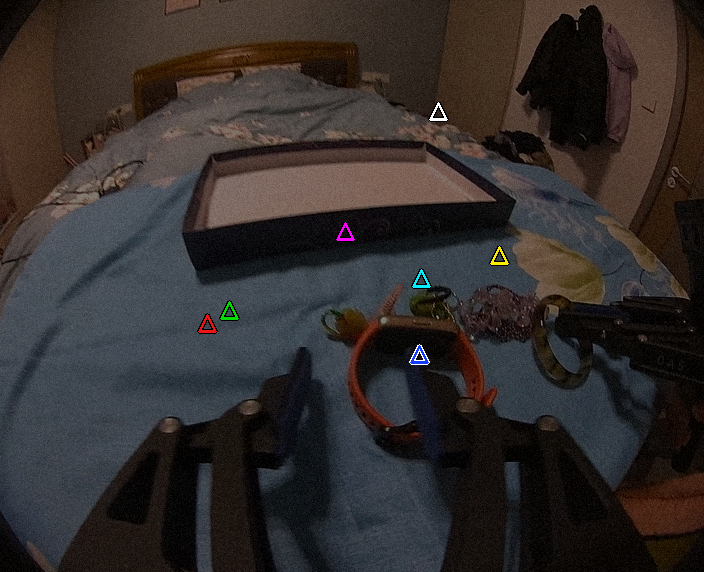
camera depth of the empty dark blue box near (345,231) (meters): 0.20
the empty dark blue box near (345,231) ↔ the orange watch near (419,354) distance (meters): 0.12
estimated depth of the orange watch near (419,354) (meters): 0.11
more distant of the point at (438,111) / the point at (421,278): point at (438,111)
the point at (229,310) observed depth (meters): 0.16
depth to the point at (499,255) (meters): 0.22
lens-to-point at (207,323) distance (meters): 0.15
